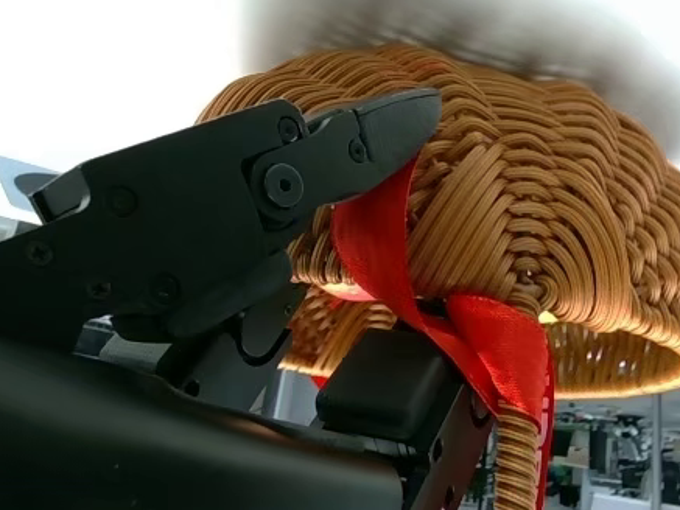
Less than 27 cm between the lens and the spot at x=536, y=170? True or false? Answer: true
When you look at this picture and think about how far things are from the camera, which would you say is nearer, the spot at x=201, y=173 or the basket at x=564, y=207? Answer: the spot at x=201, y=173
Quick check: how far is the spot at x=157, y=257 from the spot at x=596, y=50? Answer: 13.7 cm
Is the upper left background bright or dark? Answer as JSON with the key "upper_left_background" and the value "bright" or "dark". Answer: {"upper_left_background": "bright"}
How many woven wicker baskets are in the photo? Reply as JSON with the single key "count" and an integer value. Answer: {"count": 1}
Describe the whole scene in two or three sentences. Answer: A black mechanical gripper reaches in from the left beside a brown woven wicker basket with a red ribbon on it. The area behind is bright, with what looks like a cluttered indoor workspace at the lower right.
